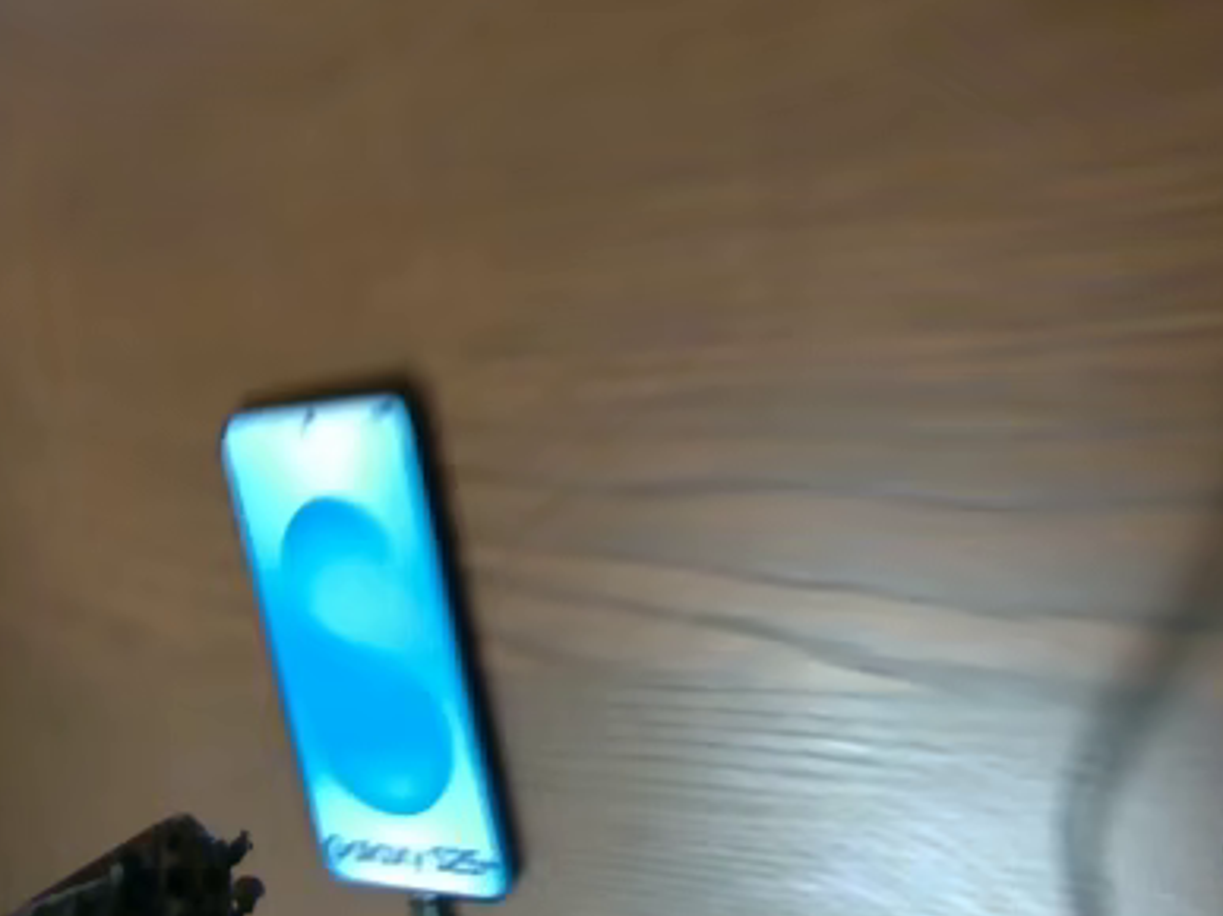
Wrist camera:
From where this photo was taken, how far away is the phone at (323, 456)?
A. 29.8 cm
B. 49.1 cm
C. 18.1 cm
A.

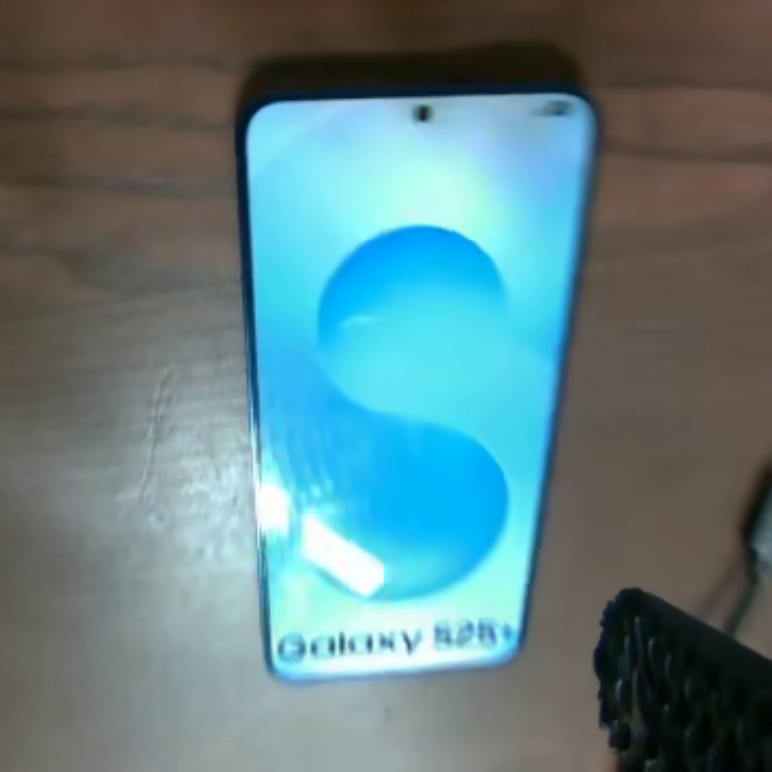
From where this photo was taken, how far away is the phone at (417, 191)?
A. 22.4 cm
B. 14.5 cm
B.

